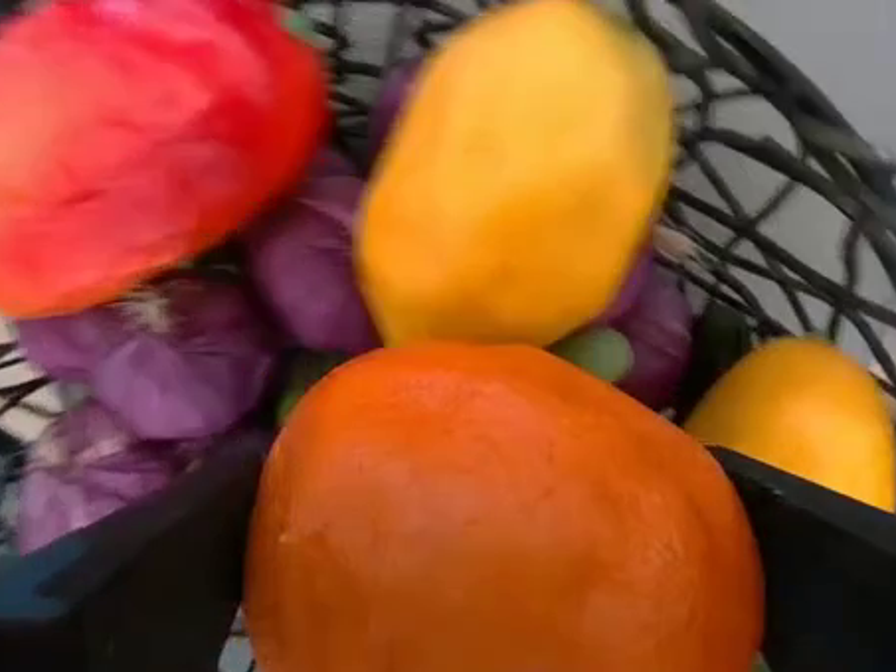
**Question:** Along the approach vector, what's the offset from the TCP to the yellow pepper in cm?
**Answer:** 2.0

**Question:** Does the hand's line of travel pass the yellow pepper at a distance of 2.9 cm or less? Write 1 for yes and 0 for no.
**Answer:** 0

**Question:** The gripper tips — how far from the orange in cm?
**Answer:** 3.4

